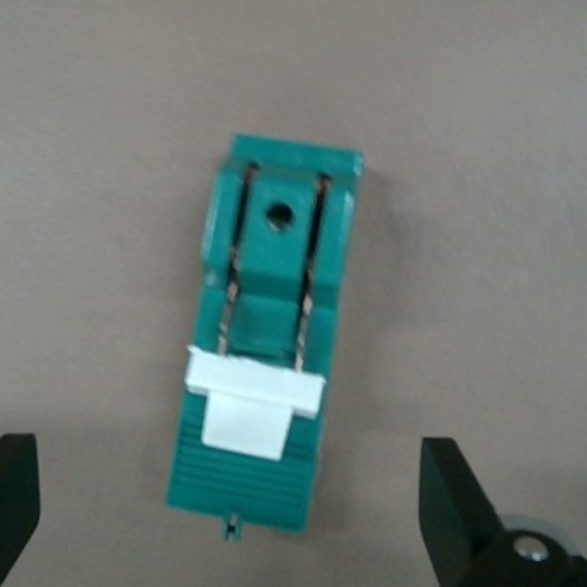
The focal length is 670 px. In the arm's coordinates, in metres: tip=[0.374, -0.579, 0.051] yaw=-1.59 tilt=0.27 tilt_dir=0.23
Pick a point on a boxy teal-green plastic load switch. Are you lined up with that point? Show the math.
Boxy teal-green plastic load switch: at (283, 207)
Spot straight below the gripper: (238, 461)
Error right in the picture: about 0.014 m
Error up in the picture: about 0.071 m
Picture right, in the arm's axes = (cos(yaw), sin(yaw)) = (cos(-1.59), sin(-1.59)) = (-0.019, -1.000)
Picture up, in the arm's axes = (-sin(yaw), cos(yaw)) = (1.000, -0.019)
Move = error right * picture right + error up * picture up = 0.014 * (-0.019, -1.000) + 0.071 * (1.000, -0.019) = (0.071, -0.015) m
New position = tip + move = (0.374, -0.579) + (0.071, -0.015) = (0.445, -0.594) m
Length of the move = sqrt(0.071^2 + (-0.015)^2) = 0.073 m
Lined up (within 0.02 m)? 0.073 >= 0.02, so no
